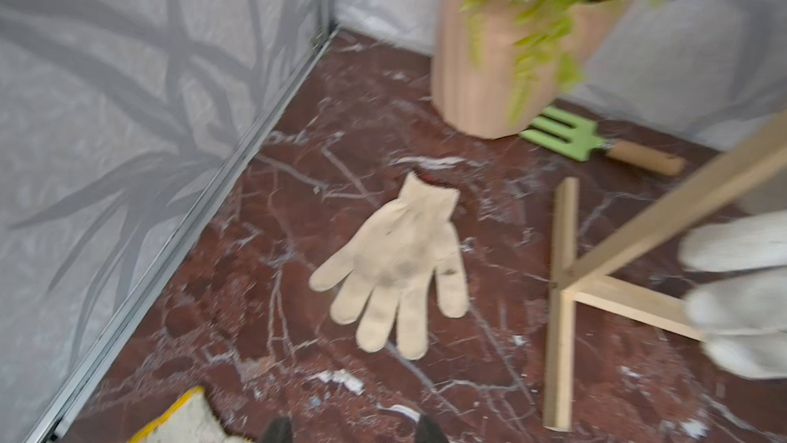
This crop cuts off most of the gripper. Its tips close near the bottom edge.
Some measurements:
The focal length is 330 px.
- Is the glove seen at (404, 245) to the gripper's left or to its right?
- Right.
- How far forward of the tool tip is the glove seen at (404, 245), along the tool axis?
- About 277 millimetres.
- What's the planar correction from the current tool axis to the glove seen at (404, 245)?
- Right by 61 millimetres, down by 84 millimetres.
